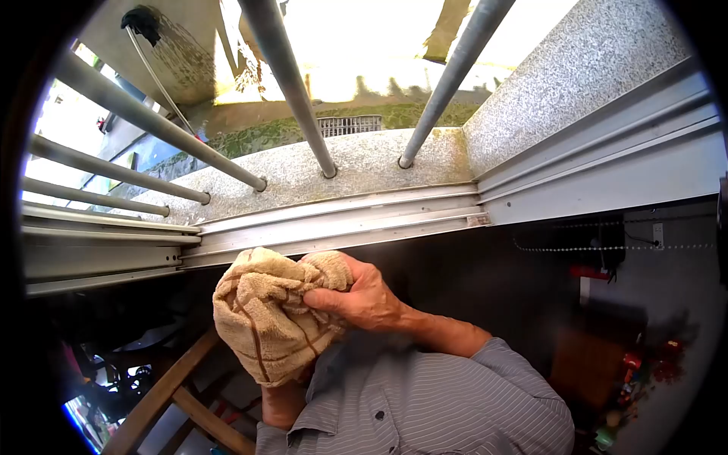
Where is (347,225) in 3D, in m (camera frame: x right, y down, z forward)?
(-0.049, -0.007, 0.368)

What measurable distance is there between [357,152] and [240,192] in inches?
9.59

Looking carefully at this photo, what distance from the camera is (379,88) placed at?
1587mm

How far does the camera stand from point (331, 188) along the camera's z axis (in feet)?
1.356

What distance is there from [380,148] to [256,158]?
0.246 m

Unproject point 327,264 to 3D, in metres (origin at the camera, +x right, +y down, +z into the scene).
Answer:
(-0.057, 0.039, 0.255)

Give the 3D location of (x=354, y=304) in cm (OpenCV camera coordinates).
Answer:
(-2.7, 8.2, 25.0)

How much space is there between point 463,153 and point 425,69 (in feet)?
5.265

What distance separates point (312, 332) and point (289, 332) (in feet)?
0.162

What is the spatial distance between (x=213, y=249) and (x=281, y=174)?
0.189 meters

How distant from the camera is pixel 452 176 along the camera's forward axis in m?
0.431

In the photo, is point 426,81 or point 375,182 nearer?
point 375,182

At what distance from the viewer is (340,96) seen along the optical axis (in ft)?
5.166

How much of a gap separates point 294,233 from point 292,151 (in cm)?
16.8

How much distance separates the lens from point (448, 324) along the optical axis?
31.3 cm

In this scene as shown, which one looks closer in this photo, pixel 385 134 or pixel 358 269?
pixel 358 269

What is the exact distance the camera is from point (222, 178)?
0.396m

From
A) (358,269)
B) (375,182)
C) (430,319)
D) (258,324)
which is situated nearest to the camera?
(258,324)

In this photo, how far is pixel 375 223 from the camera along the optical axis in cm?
37.0

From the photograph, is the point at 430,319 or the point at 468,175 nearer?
the point at 430,319

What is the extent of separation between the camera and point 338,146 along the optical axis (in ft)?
1.367

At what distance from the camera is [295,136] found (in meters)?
1.444

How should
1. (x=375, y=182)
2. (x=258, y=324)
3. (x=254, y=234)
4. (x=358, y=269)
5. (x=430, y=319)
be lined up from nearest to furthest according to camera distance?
(x=258, y=324)
(x=358, y=269)
(x=430, y=319)
(x=254, y=234)
(x=375, y=182)
